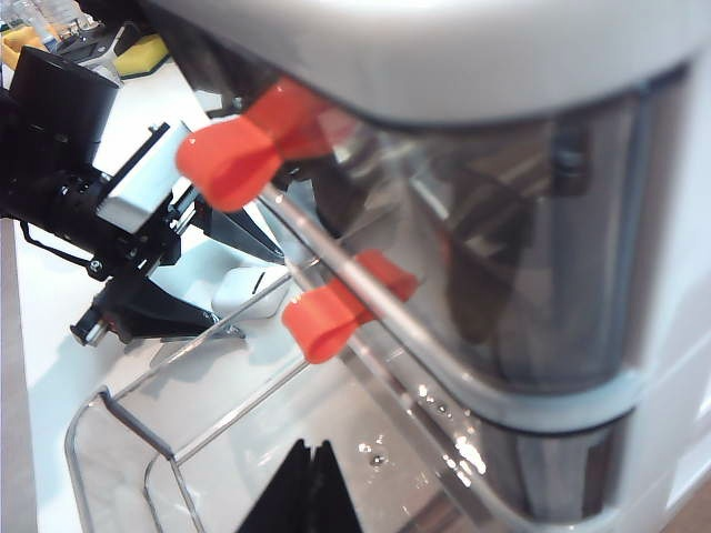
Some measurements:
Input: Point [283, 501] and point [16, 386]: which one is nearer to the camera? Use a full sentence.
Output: Out of point [283, 501] and point [16, 386], closest to the camera is point [283, 501].
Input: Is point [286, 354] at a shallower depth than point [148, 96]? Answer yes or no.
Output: yes
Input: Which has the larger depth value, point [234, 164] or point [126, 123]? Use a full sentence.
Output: Measured from the camera, the farther of point [234, 164] and point [126, 123] is point [126, 123].
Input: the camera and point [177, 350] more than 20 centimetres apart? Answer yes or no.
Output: yes
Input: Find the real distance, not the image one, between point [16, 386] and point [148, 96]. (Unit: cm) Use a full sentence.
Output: In the real scene, point [16, 386] and point [148, 96] are separated by 52.8 centimetres, point to point.
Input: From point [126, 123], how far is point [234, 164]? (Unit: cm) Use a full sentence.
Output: The Euclidean distance from point [126, 123] to point [234, 164] measures 74.4 centimetres.
